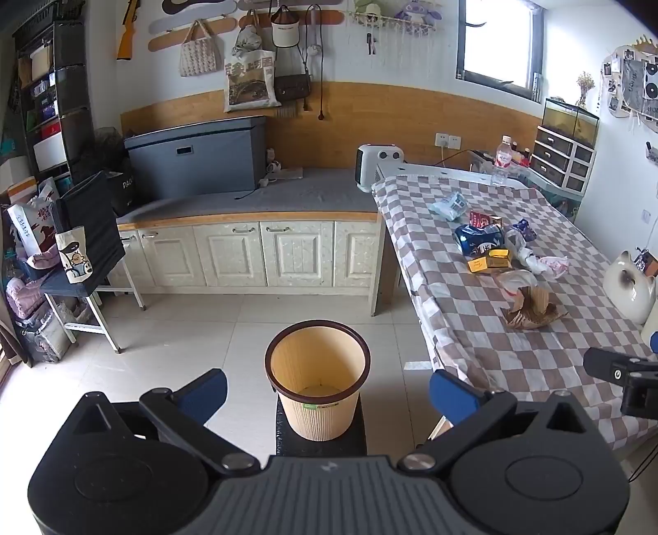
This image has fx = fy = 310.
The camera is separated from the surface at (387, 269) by 1.42 meters.
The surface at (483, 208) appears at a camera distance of 0.82 meters.
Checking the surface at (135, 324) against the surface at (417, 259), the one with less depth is the surface at (417, 259).
